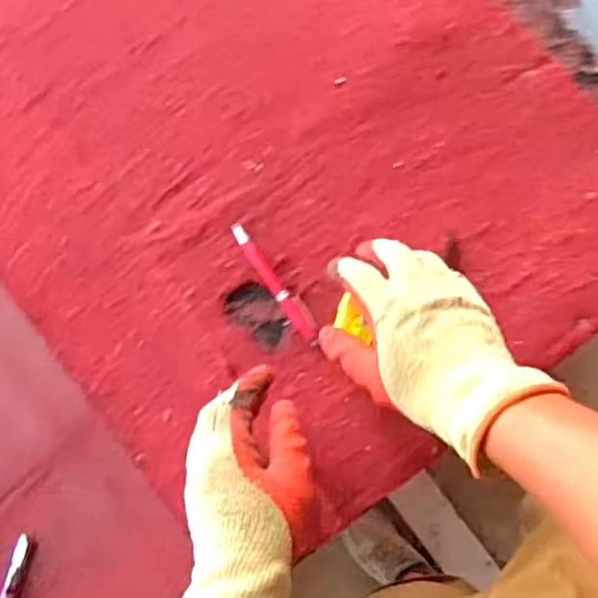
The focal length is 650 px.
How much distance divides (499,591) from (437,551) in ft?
2.40

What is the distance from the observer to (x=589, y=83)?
2.060 feet

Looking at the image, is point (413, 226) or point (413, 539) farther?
point (413, 539)

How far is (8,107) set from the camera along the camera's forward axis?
0.71 metres

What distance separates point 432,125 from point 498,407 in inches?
12.69

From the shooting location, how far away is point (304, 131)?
65.9cm

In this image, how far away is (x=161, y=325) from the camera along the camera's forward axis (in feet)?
2.12

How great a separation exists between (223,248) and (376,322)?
21.9 cm

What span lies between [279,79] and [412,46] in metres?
0.13

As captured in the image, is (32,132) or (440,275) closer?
(440,275)

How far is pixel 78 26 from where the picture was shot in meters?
0.71

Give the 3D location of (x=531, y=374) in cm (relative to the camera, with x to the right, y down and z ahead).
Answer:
(15.8, 5.2, 43.2)

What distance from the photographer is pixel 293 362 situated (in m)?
0.62

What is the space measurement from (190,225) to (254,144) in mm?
103

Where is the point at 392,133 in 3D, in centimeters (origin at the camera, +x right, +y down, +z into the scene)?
(9.1, -15.9, 64.0)

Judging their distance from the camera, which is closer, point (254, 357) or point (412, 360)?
point (412, 360)

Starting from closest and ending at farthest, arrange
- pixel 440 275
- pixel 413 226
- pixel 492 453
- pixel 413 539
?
pixel 492 453 → pixel 440 275 → pixel 413 226 → pixel 413 539

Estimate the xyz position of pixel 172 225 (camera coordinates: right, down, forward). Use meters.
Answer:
(-0.125, -0.072, 0.663)

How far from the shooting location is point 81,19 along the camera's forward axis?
0.71m

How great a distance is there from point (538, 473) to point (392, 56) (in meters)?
0.44

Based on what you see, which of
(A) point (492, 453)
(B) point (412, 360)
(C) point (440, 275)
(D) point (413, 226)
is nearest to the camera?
(A) point (492, 453)

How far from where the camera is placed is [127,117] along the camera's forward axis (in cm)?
68.3

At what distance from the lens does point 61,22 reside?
28.06 inches
